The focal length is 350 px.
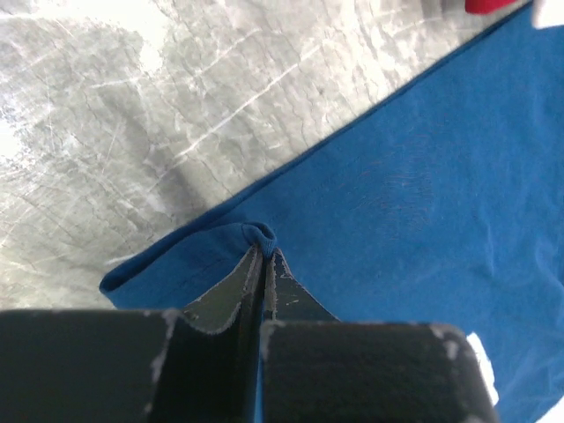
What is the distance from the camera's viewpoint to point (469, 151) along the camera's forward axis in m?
0.234

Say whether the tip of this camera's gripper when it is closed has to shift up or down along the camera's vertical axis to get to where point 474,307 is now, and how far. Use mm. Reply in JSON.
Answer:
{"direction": "down", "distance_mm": 70}

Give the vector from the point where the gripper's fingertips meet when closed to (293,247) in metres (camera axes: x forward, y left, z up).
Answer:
(0.050, -0.013, -0.002)

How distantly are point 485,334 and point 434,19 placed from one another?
0.310 metres

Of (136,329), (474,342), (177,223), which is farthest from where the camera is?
(474,342)

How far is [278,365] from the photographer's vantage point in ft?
0.103

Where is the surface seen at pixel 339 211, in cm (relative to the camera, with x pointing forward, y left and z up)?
(20.4, -3.5, 0.2)

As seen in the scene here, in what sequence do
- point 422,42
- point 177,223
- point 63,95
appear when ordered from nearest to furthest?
point 63,95
point 177,223
point 422,42

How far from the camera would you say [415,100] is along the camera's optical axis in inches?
7.80

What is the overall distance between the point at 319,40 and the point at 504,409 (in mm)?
526

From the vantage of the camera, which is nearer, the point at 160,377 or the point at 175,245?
the point at 160,377

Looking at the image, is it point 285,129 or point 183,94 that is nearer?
point 183,94

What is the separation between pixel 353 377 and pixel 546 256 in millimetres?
400

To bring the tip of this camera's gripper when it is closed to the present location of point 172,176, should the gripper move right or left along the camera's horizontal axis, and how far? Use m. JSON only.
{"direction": "left", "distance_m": 0.043}

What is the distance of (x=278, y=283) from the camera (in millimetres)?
102

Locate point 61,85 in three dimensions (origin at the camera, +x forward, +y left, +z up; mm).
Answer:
(125, 81, 47)

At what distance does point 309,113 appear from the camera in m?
0.173

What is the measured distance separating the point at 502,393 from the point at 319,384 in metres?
0.525

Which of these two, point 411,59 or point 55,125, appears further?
point 411,59

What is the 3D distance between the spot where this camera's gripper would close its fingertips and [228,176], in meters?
0.044

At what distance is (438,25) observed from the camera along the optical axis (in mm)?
186

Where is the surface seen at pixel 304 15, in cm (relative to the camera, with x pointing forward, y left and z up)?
(15.3, -1.1, 8.9)

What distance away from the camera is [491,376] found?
396mm

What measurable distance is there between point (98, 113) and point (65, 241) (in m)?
0.057

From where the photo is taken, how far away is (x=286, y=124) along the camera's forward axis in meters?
0.170

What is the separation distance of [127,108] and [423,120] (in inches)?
6.43

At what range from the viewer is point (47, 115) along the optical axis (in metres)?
0.127
